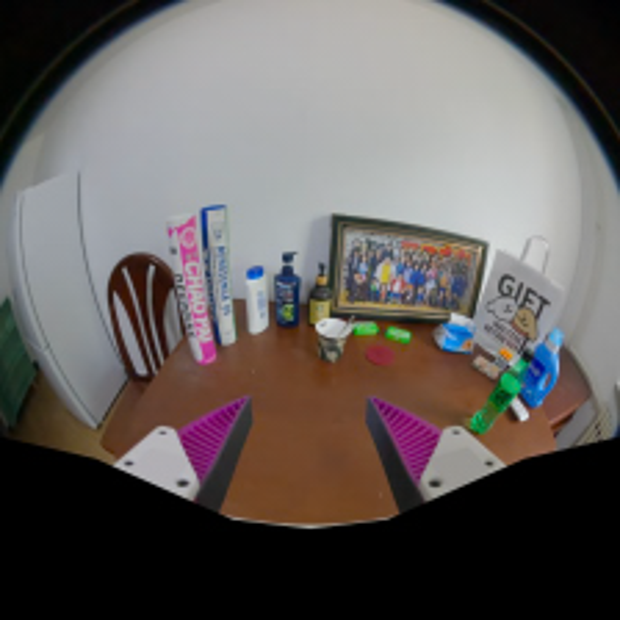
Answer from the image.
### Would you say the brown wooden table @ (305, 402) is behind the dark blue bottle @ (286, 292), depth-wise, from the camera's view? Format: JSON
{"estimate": false}

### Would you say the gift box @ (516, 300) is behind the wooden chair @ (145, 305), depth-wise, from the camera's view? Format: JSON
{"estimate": false}

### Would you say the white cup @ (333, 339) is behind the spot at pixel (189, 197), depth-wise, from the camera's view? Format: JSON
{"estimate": false}

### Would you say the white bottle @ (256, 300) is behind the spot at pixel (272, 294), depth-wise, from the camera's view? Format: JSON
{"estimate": false}

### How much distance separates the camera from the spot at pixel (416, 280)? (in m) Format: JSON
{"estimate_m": 0.802}

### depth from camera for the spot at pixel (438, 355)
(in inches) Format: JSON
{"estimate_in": 27.4}

